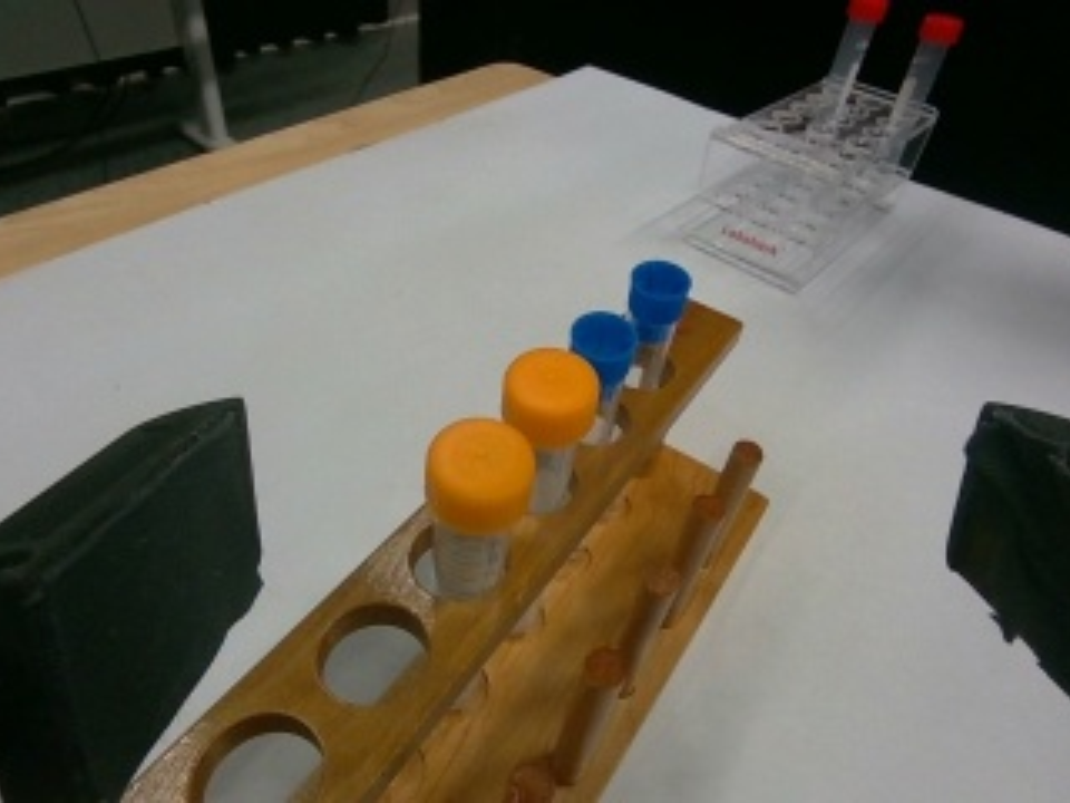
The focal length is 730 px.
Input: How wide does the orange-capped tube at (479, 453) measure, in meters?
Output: Approximately 0.018 meters
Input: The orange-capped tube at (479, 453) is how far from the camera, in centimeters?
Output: Approximately 13.8 centimeters
